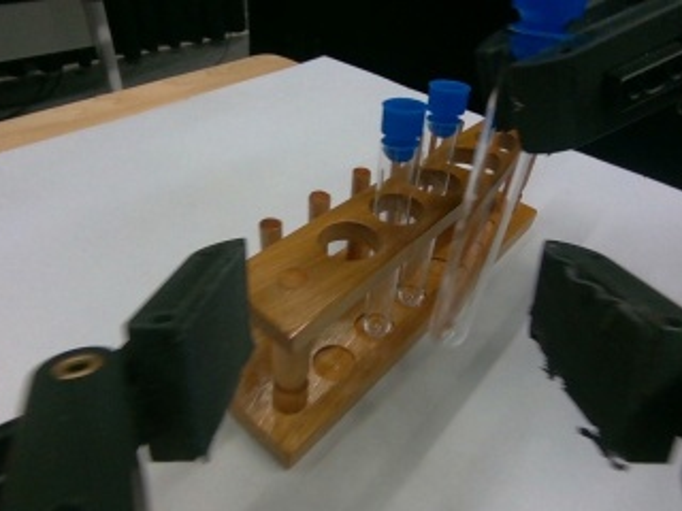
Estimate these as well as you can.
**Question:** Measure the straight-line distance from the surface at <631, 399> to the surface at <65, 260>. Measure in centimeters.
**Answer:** 28.7

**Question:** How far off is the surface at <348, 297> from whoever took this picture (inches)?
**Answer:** 5.9

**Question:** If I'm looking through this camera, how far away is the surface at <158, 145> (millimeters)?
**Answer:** 376

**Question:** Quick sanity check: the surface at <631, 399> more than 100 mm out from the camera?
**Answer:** No

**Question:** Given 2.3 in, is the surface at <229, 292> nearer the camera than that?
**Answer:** No

